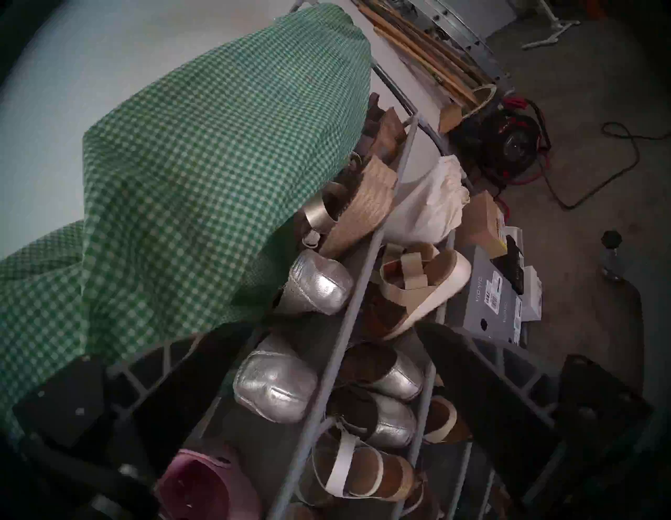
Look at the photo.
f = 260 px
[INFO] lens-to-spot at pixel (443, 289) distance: 0.391 meters.
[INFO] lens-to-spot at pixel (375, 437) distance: 0.296 meters.
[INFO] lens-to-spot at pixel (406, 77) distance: 1.361 meters.
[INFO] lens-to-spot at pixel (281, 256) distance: 0.563 meters.
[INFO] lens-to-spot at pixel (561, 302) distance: 0.705 meters.
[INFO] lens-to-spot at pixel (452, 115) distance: 1.389 meters.
